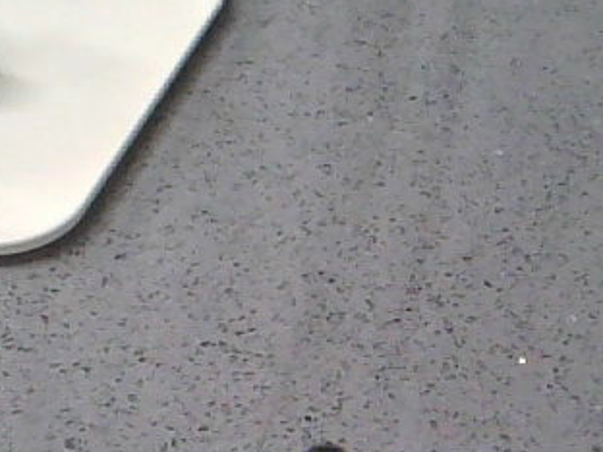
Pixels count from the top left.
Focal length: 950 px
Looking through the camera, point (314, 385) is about 32.4 centimeters away.
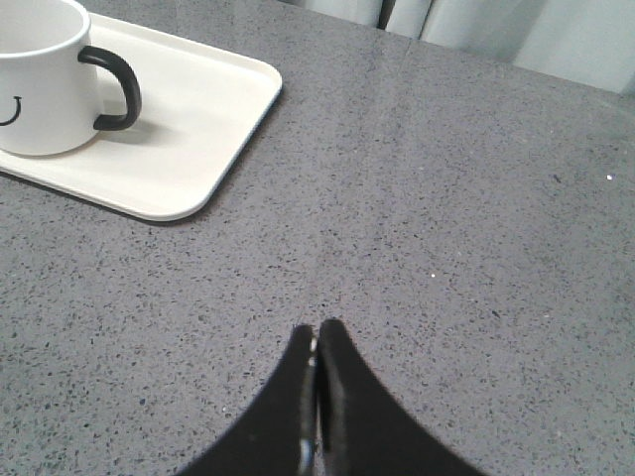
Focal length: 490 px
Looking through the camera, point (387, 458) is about 6.3 centimeters away.
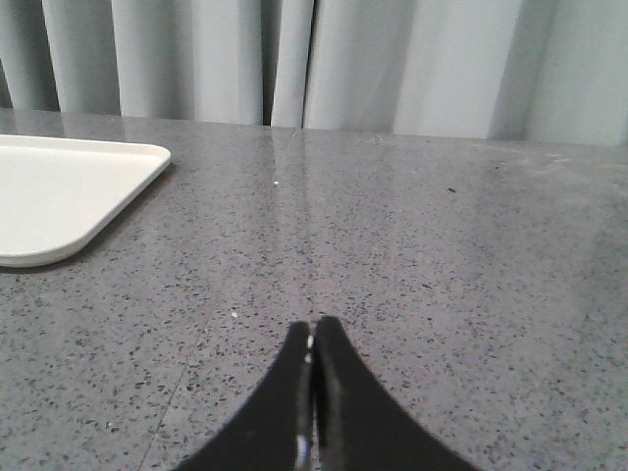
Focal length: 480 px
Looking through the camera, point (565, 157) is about 54.8 centimeters away.
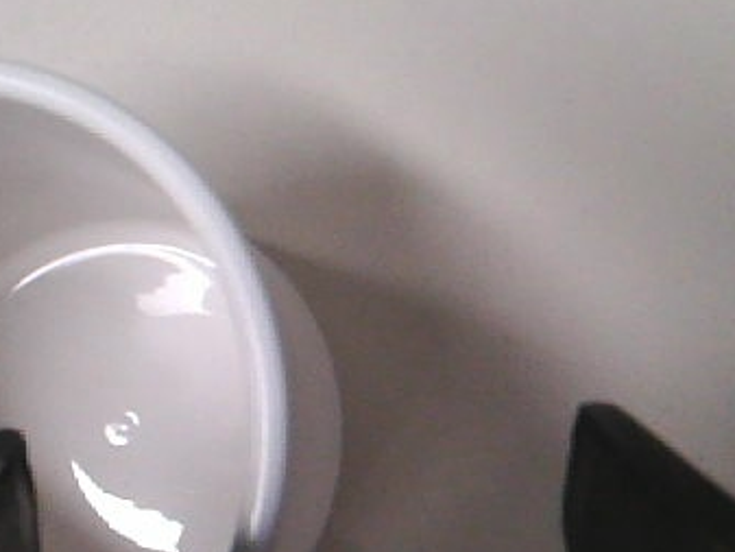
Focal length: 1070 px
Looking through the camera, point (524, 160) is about 21.2 centimeters away.
